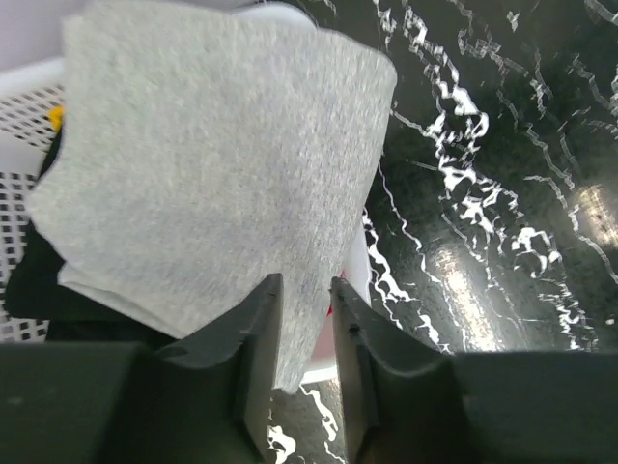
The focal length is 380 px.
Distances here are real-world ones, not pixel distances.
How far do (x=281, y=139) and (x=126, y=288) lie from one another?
0.14 meters

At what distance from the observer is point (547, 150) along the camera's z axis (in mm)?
335

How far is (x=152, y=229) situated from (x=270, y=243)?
0.09m

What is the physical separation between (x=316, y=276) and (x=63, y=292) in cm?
20.8

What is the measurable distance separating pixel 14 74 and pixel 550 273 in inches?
18.23

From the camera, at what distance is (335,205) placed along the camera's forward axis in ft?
0.75

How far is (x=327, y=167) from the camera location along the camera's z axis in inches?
9.04

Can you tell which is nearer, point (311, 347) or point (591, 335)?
point (311, 347)

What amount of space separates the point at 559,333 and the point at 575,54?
0.25 m

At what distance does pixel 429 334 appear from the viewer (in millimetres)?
350

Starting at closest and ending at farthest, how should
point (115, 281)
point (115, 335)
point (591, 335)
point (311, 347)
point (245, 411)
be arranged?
point (245, 411)
point (311, 347)
point (115, 281)
point (115, 335)
point (591, 335)

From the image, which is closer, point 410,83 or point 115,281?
point 115,281

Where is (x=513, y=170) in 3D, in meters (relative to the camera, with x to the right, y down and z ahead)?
(0.184, -0.059, 0.339)

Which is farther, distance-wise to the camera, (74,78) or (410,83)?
(410,83)

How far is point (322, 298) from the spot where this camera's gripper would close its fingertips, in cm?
7.0

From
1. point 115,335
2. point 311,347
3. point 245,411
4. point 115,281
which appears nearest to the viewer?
point 245,411

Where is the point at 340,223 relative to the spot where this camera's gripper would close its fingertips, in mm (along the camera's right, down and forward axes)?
(20, -26, 77)

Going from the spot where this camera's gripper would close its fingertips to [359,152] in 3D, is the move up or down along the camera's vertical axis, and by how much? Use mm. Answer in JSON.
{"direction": "up", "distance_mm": 70}

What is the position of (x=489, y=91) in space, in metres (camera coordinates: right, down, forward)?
(0.164, -0.132, 0.342)

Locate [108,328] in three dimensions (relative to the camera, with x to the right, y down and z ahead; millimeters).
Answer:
(-153, 70, 283)

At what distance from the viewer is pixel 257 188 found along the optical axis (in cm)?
24.0

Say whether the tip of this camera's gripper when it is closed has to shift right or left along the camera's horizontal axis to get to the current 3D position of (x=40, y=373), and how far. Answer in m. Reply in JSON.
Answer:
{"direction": "left", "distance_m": 0.022}

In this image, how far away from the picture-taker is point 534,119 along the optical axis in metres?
0.34

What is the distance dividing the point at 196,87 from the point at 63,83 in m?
0.10

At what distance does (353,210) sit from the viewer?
22.8 cm

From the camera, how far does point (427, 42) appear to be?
1.144 feet

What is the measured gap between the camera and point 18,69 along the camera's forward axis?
0.900 feet
